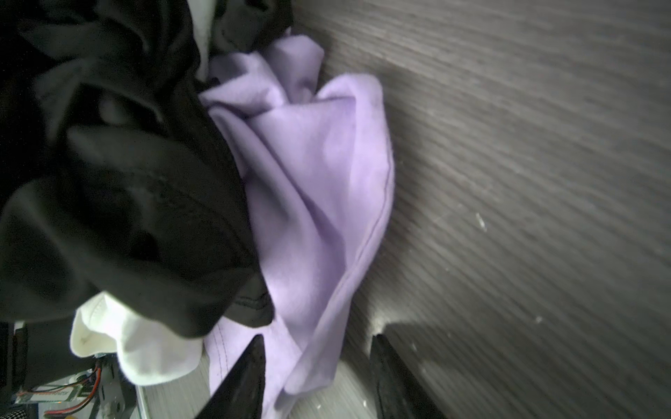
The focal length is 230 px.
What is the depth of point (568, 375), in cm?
6.5
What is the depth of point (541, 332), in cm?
6.8
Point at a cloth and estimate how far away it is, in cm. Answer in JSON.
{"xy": [311, 146], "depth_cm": 9.4}
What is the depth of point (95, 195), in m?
0.070
